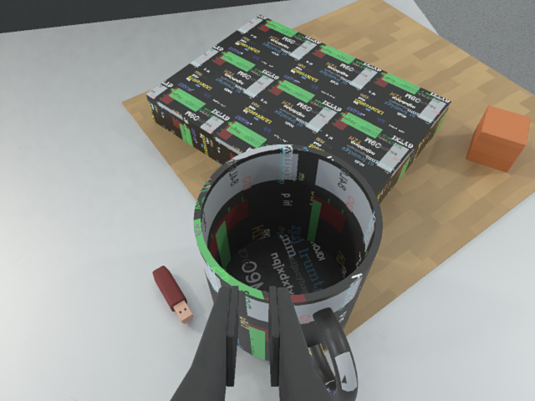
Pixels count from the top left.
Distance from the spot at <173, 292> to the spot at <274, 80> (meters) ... 0.198
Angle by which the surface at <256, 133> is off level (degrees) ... 0
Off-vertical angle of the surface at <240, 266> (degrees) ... 90
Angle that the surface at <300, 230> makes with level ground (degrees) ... 89
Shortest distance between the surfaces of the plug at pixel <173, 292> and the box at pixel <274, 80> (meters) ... 0.096
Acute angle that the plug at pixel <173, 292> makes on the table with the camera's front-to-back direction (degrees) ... 34
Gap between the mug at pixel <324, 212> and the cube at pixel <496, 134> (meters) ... 0.149
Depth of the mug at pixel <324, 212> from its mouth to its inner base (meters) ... 0.092
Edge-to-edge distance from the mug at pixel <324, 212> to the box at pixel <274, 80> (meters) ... 0.011
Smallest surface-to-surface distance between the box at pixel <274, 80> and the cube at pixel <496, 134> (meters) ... 0.028
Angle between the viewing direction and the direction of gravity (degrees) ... 36
